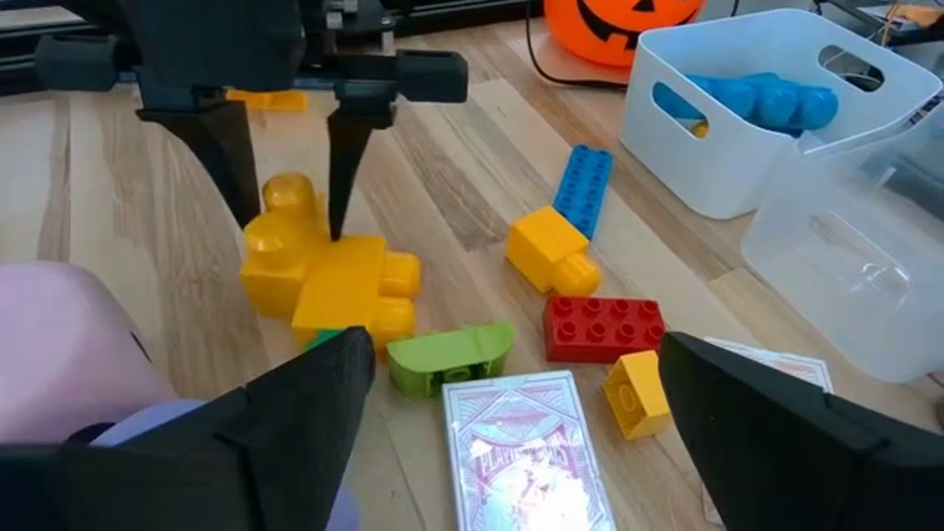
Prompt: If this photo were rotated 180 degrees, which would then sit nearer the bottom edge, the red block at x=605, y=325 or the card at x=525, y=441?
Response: the red block

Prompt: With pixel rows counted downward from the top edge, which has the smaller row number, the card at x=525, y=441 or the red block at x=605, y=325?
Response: the red block

